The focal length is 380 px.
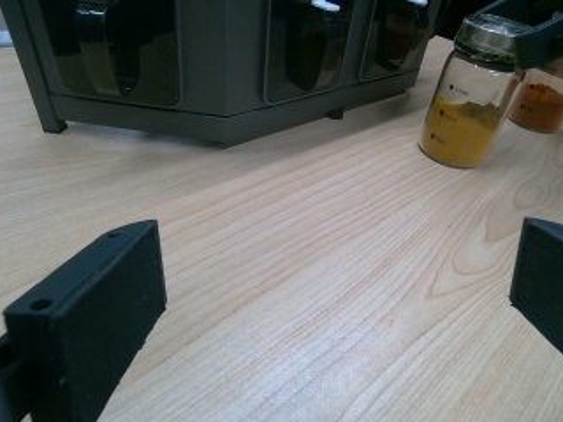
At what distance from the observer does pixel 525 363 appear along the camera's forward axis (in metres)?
0.174

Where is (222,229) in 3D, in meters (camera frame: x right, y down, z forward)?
(-0.035, 0.011, 0.229)

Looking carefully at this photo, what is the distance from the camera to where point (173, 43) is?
241mm

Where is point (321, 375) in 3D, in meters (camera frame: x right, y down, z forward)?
(0.017, 0.070, 0.162)

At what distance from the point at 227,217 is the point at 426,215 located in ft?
0.439

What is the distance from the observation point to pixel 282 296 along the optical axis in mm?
194

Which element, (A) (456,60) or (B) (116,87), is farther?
(A) (456,60)

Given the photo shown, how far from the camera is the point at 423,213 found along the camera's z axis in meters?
0.259

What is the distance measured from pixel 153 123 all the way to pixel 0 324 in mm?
165

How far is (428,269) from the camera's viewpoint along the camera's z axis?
21.7cm

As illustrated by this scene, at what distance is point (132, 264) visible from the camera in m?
0.082

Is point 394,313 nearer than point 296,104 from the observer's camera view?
Yes

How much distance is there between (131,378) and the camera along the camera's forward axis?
155 mm

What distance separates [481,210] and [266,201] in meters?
0.154

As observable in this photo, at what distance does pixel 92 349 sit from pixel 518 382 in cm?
17.9

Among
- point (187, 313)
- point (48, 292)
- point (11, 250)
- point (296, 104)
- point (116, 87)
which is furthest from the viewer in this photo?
point (296, 104)

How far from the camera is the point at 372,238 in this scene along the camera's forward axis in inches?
9.24

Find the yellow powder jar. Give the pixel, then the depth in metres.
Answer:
(465,109), 0.286 metres
